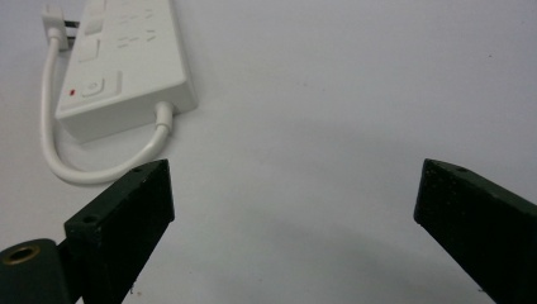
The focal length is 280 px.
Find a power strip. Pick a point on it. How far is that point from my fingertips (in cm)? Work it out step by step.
Where the fingertips would meet: pixel (289, 167), depth ≈ 11.2 cm
Power strip: pixel (127, 72), depth ≈ 19.3 cm
Forward = object depth - fingertip depth = 19.3 - 11.2 = 8.1 cm
Right of the fingertips ≈ -10.8 cm
Down from the fingertips ≈ -6.2 cm
Straight-line distance = sqrt(forward^2 + right^2 + down^2) = sqrt(8.1^2 + (-10.8)^2 + (-6.2)^2) = 14.9 cm
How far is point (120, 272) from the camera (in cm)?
6.5
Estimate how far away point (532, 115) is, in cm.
16.3
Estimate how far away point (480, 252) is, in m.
0.07
